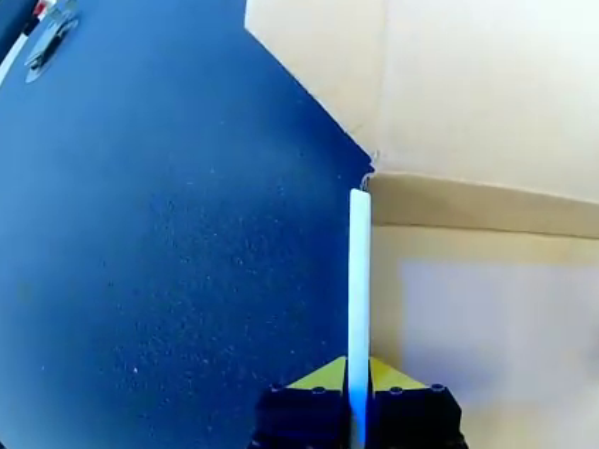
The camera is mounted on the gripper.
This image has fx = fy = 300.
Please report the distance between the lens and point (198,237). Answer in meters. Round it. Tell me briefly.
From the lens, point (198,237) is about 0.12 meters away.
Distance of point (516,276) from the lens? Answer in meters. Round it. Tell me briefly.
Point (516,276) lies at roughly 0.10 meters from the camera.
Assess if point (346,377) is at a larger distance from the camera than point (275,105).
no
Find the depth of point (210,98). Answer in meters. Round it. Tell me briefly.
Looking through the camera, point (210,98) is about 0.14 meters away.
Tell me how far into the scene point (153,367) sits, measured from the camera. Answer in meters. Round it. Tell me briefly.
Measured from the camera, point (153,367) is 0.12 meters away.
